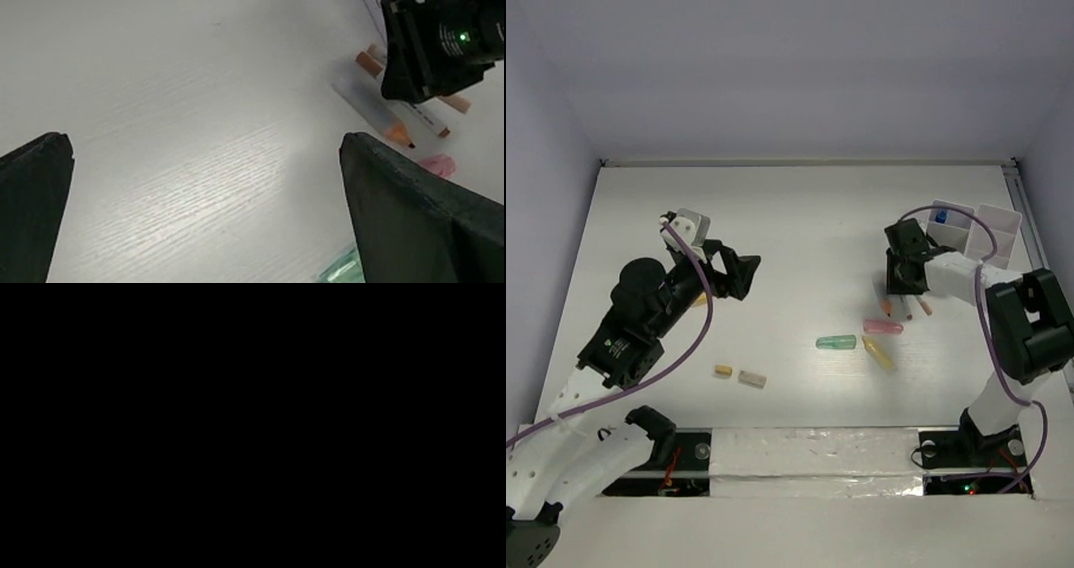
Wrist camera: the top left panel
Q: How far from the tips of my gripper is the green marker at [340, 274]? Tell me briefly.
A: Approximately 33.2 centimeters.
